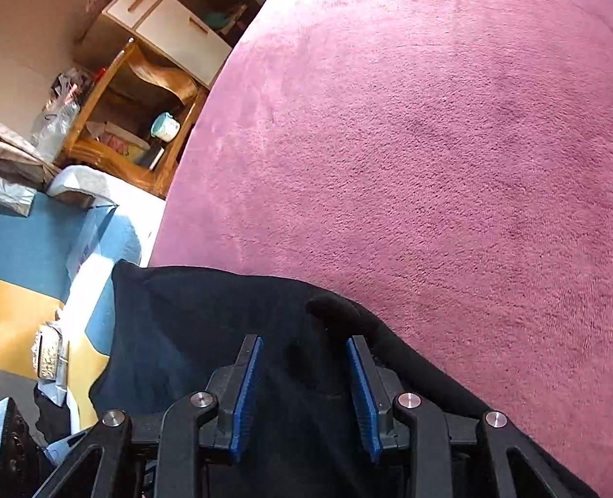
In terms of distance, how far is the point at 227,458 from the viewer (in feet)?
0.21

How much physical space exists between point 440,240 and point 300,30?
0.967 feet

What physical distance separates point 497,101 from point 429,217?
95 mm

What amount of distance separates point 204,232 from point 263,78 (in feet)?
0.58

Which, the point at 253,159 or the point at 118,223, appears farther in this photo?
the point at 118,223

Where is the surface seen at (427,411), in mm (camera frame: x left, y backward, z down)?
(-35, -70, 46)

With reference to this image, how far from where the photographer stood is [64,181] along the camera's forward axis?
62.6cm

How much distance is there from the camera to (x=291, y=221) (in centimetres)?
19.8

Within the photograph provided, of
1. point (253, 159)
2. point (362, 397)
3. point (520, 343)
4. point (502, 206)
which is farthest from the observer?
point (253, 159)

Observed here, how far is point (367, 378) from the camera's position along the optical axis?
0.09 m

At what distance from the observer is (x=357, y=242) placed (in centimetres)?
16.8

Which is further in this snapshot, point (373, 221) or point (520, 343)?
point (373, 221)

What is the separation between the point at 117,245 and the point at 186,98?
81.6 cm

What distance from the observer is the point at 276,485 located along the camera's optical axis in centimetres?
13.4

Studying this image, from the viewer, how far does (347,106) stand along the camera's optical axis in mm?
202

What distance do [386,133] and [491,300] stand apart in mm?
120

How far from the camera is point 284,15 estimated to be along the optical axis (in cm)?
31.7

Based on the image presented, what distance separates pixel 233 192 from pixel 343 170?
4.00 inches

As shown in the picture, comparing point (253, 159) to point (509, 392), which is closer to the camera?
point (509, 392)

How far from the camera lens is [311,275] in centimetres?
17.8

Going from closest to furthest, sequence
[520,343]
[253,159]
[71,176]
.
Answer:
[520,343] < [253,159] < [71,176]

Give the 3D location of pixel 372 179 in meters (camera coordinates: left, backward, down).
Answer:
(-0.040, -0.174, -0.042)

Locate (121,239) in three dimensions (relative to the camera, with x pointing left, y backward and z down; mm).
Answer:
(463, -641, -29)
